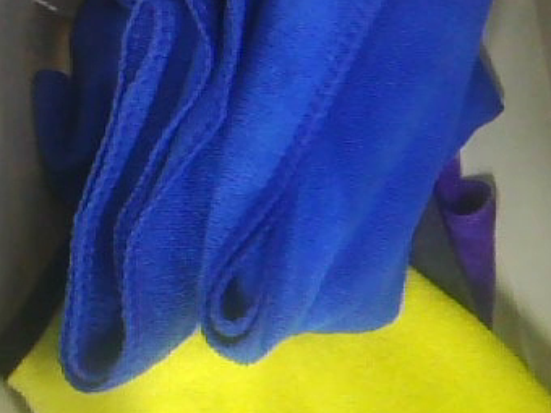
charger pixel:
not visible
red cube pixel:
no red cube in this image
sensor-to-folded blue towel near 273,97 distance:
25 cm
